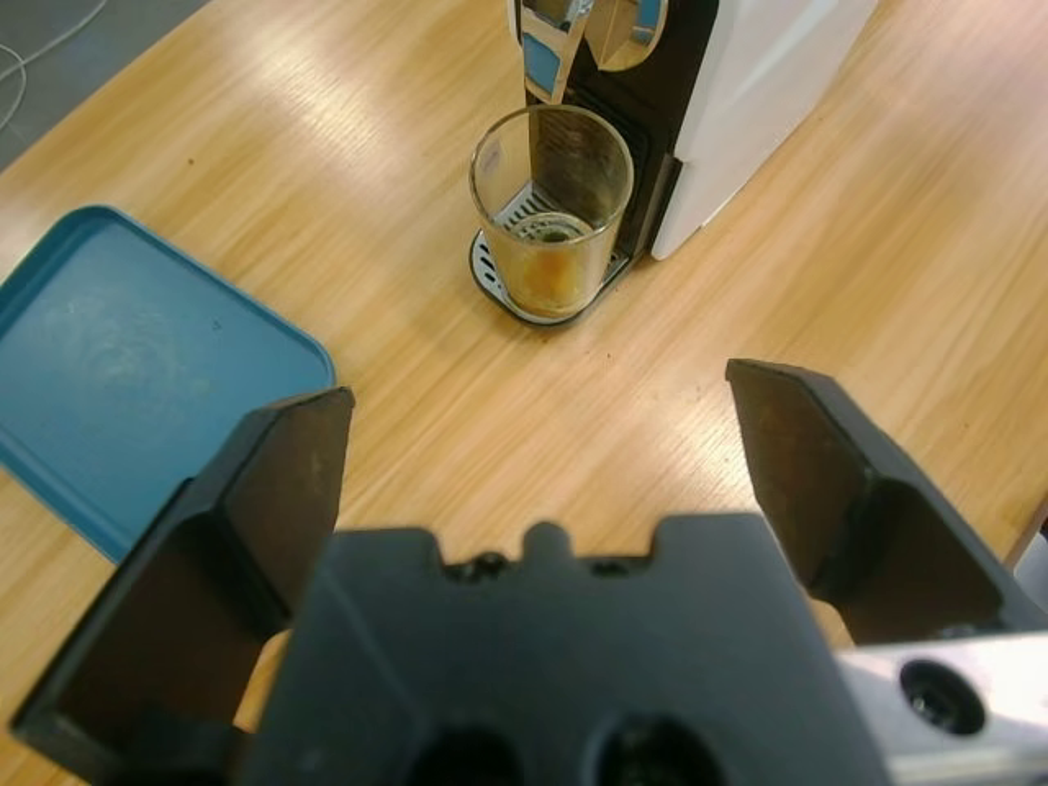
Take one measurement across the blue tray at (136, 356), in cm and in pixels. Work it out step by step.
Actual span ≈ 17.3 cm
Opposite edges: (29, 488), (216, 278)
Span in pixels = sqrt((216 - 29)^2 + (488 - 278)^2) = 281 px
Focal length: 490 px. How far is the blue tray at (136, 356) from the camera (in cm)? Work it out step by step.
Depth = focal length * actual span / span in pixels = 490 * 17.3 / 281 = 30.2 cm
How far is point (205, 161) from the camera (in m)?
0.34
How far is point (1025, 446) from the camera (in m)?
0.29
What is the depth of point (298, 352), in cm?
31.2
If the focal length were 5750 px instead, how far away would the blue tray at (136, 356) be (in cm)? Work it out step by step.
Depth = focal length * actual span / span in pixels = 5750 * 17.3 / 281 = 354.0 cm
